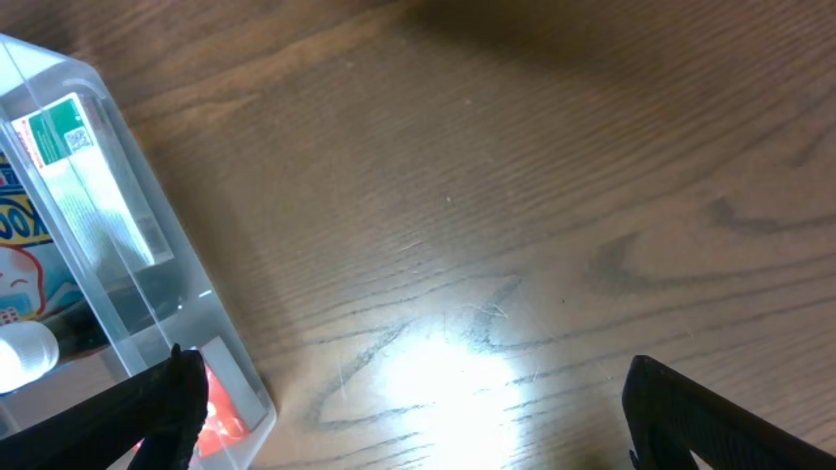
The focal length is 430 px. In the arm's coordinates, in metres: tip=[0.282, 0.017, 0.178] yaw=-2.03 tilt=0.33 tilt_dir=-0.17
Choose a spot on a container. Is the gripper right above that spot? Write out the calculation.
Container: pixel (68, 144)
Going straight down, the gripper lands at: (443, 254)
Gap right in the image ≈ -0.239 m
Gap up in the image ≈ 0.070 m
Image right, in the arm's axes = (cos(yaw), sin(yaw)) = (cos(-2.03), sin(-2.03)) = (-0.443, -0.896)
Image up, in the arm's axes = (-sin(yaw), cos(yaw)) = (0.896, -0.443)
Move = gap right × image right + gap up × image up = -0.239 × (-0.443, -0.896) + 0.070 × (0.896, -0.443) = (0.169, 0.183) m
New position = tip + move = (0.282, 0.017) + (0.169, 0.183) = (0.451, 0.200) m
Distance to move = √(0.169² + 0.183²) = 0.249 m
Lined up (within 0.02 m)? 0.249 ≥ 0.02, so no
